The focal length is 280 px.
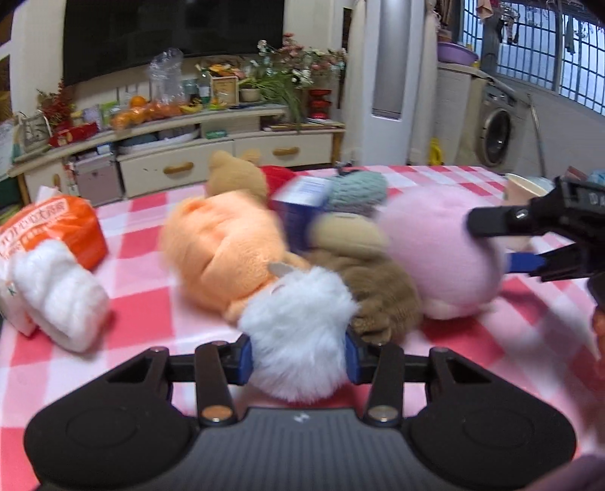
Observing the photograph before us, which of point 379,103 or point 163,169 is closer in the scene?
point 163,169

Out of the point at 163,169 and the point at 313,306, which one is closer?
the point at 313,306

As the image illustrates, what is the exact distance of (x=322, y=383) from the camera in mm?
120

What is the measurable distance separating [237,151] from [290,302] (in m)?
1.200

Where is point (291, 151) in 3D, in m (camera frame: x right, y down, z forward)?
(-0.047, -0.537, 1.275)

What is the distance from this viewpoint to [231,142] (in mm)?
1134

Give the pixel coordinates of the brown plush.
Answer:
[382,295]

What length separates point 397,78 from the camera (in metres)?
1.112

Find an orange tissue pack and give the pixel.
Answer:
(57,230)

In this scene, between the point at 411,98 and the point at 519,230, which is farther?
the point at 411,98

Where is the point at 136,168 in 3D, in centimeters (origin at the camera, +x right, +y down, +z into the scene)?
(-69.6, -40.4, 99.6)

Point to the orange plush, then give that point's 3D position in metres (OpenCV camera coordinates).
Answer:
[223, 249], at (-0.045, -0.008, 0.157)

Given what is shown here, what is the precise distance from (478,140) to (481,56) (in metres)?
1.415

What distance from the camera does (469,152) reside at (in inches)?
59.19

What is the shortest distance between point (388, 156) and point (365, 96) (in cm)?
33.9

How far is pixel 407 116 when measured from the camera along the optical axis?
1230 millimetres

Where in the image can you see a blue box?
(299, 211)

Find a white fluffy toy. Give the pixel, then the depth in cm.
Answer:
(299, 332), 12.1 cm

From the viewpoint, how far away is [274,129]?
1202 mm

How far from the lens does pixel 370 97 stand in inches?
47.28

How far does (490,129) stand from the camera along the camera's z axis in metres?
1.409

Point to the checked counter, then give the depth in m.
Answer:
(144,302), 0.183 m

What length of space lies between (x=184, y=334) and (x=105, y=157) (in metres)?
1.144
